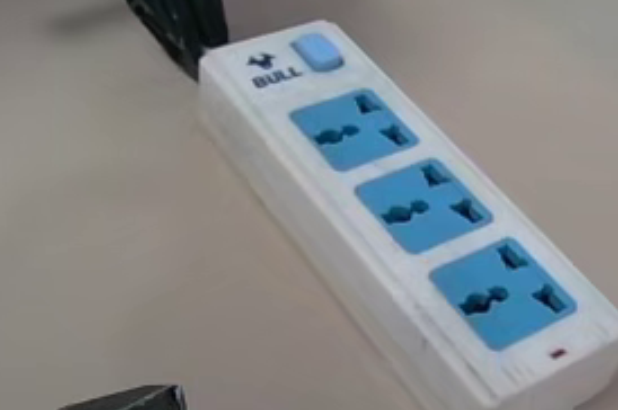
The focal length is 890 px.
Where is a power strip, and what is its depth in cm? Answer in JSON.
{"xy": [490, 323], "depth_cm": 25.5}
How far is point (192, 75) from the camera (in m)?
0.364
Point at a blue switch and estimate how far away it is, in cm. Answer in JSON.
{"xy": [319, 52], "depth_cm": 32.4}
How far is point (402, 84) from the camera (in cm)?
37.8
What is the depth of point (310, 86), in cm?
31.7
